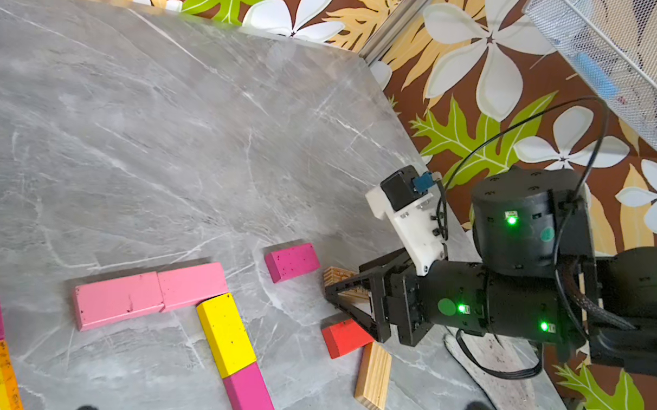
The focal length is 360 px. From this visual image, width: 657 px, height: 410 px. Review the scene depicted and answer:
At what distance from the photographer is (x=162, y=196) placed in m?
0.33

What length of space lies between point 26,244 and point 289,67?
453mm

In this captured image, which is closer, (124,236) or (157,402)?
(157,402)

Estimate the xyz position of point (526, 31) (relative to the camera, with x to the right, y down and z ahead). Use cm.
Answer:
(32.3, -27.1, 67.6)

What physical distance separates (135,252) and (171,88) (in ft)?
0.66

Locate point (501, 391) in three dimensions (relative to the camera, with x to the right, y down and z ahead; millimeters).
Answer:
(232, 242, 530)

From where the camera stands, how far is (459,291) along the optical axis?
12.95 inches

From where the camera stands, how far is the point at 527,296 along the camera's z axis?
29.9 centimetres

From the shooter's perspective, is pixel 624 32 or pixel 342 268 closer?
pixel 342 268

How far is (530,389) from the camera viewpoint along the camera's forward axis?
0.58m

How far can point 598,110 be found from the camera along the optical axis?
0.63 meters

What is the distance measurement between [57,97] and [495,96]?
685 millimetres

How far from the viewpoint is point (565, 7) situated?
0.51 metres

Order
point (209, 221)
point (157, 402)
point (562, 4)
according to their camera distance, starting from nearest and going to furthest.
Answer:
point (157, 402) → point (209, 221) → point (562, 4)

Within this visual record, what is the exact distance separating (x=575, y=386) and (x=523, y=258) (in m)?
0.55

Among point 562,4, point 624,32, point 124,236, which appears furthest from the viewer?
point 624,32

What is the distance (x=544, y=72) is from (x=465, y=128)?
0.14 meters

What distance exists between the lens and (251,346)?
1.006 ft

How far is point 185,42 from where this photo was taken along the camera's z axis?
460 millimetres

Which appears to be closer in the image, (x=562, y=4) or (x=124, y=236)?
(x=124, y=236)

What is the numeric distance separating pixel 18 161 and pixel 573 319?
1.419 feet

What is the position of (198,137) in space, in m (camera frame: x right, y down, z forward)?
(-0.149, -0.071, 0.398)

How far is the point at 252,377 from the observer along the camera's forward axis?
11.61 inches
